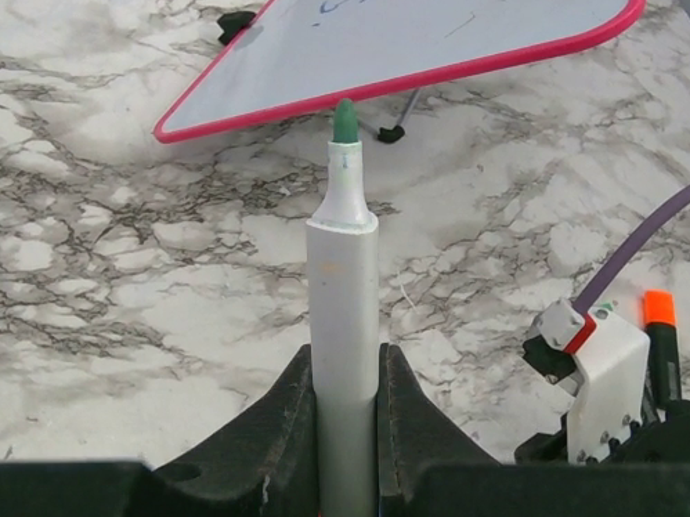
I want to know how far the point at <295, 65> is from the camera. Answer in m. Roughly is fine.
0.38 meters or so.
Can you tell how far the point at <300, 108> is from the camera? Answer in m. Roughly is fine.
It's 0.33 meters away.
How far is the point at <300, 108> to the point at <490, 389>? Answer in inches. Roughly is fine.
Looks like 9 inches.
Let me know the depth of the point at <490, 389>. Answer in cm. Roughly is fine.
Looks like 42 centimeters.
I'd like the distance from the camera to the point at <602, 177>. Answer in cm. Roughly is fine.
I'd say 58 centimeters.
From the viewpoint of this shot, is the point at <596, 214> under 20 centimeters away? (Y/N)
N
